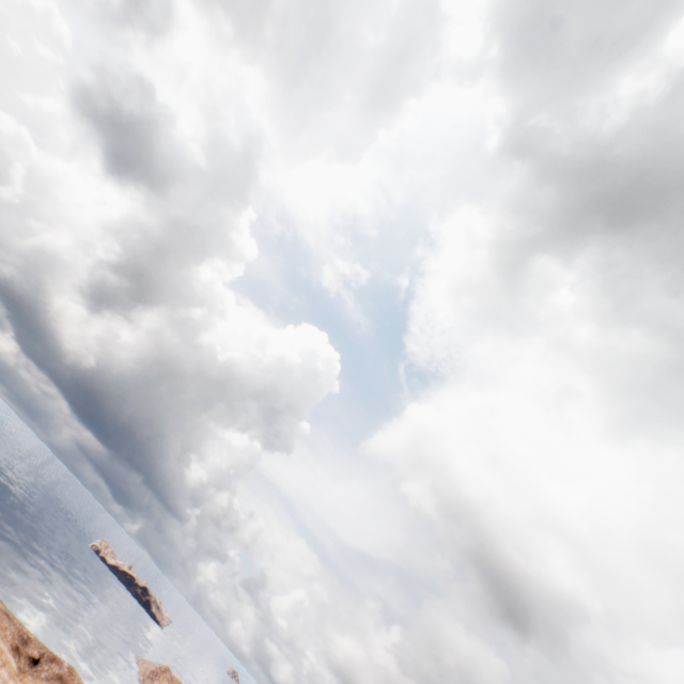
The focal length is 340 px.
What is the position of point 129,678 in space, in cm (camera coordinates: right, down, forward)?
(-4734, 7500, 7631)

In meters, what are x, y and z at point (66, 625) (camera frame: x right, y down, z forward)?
(-55.57, 57.30, 69.06)

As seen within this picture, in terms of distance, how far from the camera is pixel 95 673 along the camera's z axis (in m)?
64.4

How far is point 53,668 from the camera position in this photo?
3428cm

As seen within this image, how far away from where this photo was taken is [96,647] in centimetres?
7362

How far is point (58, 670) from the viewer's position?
3456 cm

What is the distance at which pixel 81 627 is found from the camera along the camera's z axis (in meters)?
74.5

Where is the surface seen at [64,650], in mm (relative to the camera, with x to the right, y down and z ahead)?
(-49543, 55080, 61094)

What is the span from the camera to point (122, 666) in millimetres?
77625

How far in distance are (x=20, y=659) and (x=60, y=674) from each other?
6.18m

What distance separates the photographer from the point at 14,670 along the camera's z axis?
26.2 meters

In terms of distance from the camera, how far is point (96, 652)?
7169 cm

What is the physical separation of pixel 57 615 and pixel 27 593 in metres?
8.61

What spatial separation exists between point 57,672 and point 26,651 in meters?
4.38

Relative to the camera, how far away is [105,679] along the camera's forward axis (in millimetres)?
66125
